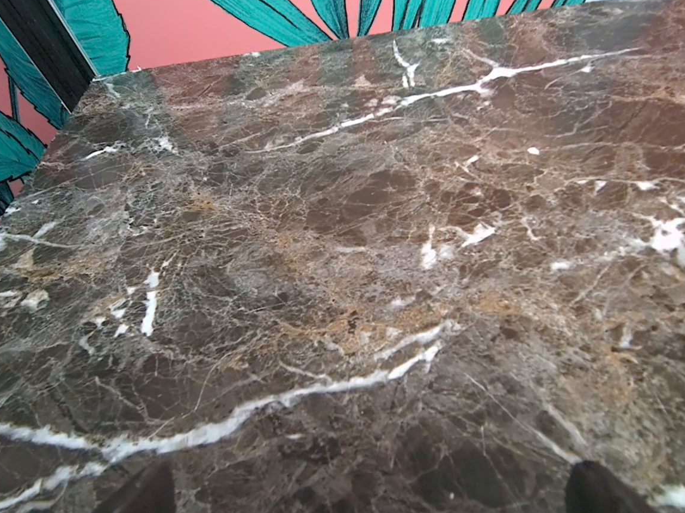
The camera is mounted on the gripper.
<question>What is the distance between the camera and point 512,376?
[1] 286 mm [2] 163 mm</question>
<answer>[2]</answer>
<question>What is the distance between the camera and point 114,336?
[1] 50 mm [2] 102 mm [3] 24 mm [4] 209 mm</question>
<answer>[4]</answer>
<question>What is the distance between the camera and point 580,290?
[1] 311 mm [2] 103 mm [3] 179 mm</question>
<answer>[3]</answer>
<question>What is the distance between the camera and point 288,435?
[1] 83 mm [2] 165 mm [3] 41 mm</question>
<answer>[2]</answer>
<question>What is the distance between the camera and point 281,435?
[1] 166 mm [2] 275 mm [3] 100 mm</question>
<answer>[1]</answer>
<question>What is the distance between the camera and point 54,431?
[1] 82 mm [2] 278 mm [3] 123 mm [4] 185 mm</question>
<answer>[4]</answer>
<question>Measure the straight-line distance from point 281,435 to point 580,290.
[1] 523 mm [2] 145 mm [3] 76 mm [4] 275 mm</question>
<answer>[2]</answer>
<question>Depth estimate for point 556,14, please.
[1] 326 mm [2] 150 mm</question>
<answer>[1]</answer>
